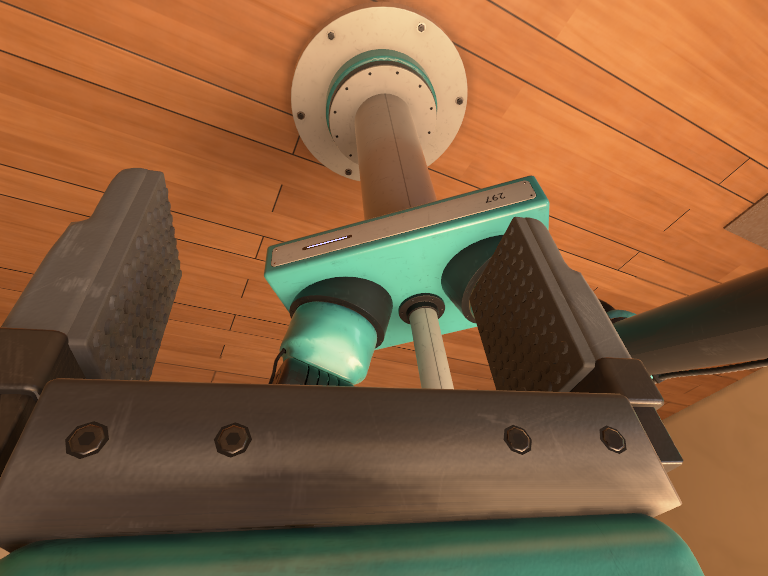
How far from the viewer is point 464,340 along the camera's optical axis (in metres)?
2.384

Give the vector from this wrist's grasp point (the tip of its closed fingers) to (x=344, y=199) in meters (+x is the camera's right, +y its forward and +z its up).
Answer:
(-0.136, 1.484, 0.319)

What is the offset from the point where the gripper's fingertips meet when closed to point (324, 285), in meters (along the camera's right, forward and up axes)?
(-0.089, 0.598, -0.008)

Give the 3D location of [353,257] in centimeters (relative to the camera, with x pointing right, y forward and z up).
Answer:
(-5.0, 70.7, 5.0)

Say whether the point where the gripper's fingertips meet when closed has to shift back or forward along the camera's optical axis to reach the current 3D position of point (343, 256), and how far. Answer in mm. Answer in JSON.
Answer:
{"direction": "forward", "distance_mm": 575}

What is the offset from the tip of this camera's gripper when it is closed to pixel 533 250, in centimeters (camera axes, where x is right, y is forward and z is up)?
(5.3, -1.3, -0.2)

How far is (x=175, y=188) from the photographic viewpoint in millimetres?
1511

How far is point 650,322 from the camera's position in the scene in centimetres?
43.1

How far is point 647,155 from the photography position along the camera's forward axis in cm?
159.9

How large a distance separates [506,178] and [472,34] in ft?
1.755

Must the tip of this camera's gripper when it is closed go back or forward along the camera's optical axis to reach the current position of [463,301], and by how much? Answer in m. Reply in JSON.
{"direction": "forward", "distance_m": 0.589}

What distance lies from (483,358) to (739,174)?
1458 millimetres

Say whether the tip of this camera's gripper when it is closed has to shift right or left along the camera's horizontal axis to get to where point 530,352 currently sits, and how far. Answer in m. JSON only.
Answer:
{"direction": "right", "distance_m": 0.051}

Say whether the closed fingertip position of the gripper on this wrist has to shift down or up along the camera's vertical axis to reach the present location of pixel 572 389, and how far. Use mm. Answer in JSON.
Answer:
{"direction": "down", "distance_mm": 36}

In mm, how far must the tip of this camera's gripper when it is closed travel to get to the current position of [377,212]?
761

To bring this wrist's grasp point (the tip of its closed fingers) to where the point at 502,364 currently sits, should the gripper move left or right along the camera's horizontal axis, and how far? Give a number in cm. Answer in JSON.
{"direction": "right", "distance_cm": 4.7}

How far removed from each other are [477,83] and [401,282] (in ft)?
2.930

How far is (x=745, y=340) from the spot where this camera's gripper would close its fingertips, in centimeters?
35.7

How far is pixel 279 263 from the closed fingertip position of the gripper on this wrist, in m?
0.619

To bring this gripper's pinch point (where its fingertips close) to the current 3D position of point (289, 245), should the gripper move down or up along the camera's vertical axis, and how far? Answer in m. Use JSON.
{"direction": "up", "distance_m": 0.062}
